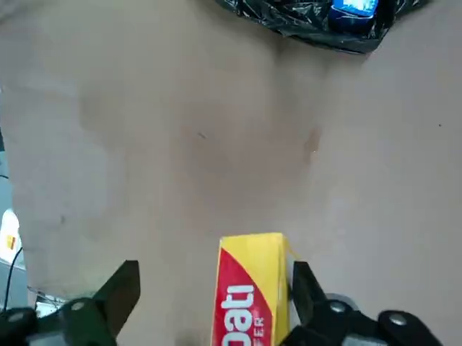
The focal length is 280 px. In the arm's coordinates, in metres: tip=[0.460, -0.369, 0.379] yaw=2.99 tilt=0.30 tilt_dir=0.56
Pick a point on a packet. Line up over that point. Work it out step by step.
Packet: at (249, 288)
Where the gripper would land: (279, 140)
Error right in the image ≈ 0.021 m (measured parallel to the ground, though from here the point appears left of the landing spot)
Error up in the image ≈ 0.005 m (measured parallel to the ground, though from here the point appears below the landing spot)
Image right, in the arm's axes = (cos(yaw), sin(yaw)) = (cos(2.99), sin(2.99)) = (-0.989, 0.151)
Image up, in the arm's axes = (-sin(yaw), cos(yaw)) = (-0.151, -0.989)
Move = error right * image right + error up * image up = 0.021 * (-0.989, 0.151) + 0.005 * (-0.151, -0.989) = (-0.022, -0.002) m
New position = tip + move = (0.460, -0.369) + (-0.022, -0.002) = (0.438, -0.371) m
Length of the move = sqrt((-0.022)^2 + (-0.002)^2) = 0.022 m
Lined up before the move (within 0.02 m)? 0.022 >= 0.02, so no
